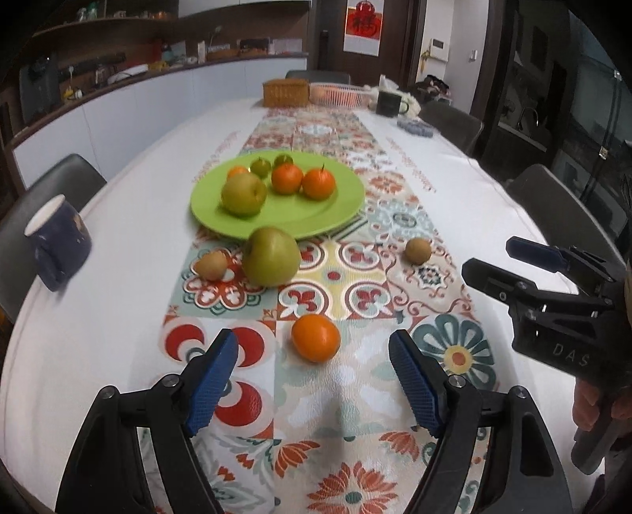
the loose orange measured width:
3.5 centimeters
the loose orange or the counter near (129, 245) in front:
The loose orange
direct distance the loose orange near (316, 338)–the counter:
25.3 centimeters
